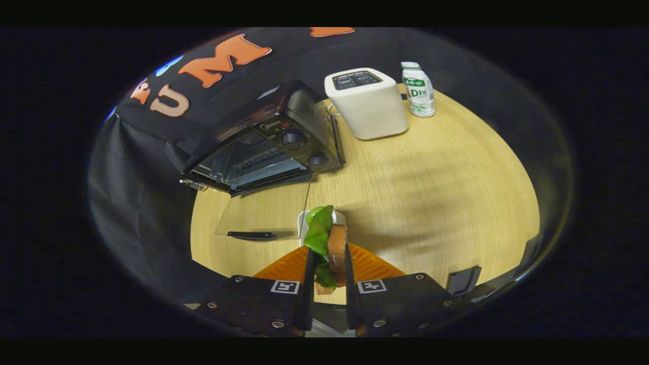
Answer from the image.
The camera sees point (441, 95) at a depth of 34.7 cm.
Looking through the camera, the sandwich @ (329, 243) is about 14.2 cm away.
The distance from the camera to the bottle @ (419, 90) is 26.8 cm.
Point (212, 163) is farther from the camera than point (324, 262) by 26.3 cm.
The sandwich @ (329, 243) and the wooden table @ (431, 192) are 23.0 cm apart.
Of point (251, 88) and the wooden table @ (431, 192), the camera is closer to the wooden table @ (431, 192).
